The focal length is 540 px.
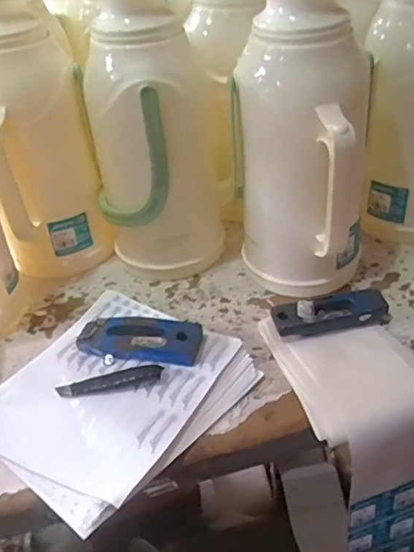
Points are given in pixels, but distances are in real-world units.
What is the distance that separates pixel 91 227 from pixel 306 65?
0.378 meters

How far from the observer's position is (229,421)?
545mm

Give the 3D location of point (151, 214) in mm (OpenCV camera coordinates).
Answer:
(-70, -78, 689)

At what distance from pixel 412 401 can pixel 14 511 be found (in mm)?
398

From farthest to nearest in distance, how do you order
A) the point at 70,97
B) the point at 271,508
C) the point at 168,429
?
1. the point at 271,508
2. the point at 70,97
3. the point at 168,429

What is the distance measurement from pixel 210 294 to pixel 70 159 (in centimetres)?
25.6

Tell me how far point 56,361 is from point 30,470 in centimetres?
13.8

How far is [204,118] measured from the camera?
0.703 metres

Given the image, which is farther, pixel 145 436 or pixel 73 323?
pixel 73 323

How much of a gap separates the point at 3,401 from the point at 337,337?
37.1 centimetres

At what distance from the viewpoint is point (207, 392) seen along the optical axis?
1.862 ft

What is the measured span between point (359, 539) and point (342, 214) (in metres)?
0.375

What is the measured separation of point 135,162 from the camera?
64.9 cm

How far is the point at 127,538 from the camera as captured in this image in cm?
109.1

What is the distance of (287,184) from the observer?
2.025 ft

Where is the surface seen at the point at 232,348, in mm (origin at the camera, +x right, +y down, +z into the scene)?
(29, 82, 610)

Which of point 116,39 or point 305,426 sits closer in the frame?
point 305,426

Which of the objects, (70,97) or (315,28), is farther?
(70,97)

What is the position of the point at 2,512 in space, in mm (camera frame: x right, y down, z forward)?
(-188, 218, 505)

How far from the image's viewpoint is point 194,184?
0.732 meters

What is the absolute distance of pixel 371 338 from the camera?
0.611 m

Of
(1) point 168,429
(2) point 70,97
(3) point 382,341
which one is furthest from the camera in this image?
(2) point 70,97

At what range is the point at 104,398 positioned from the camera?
1.876 feet
